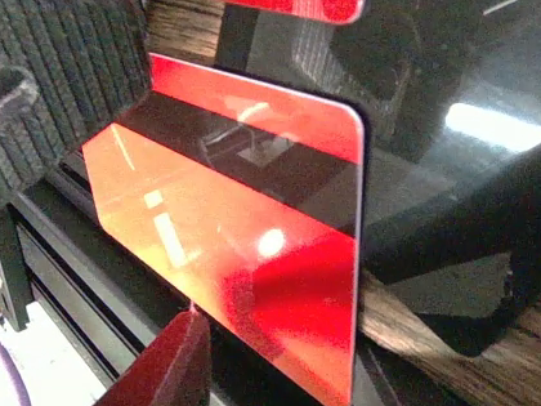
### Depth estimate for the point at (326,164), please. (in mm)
Approximately 67 mm.

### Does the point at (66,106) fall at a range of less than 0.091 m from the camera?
Yes.

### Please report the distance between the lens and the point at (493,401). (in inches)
About 2.5 in from the camera.

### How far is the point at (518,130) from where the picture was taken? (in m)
Roughly 0.048 m.

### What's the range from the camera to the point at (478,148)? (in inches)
2.0 in or so.

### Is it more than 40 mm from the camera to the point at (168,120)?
Yes.

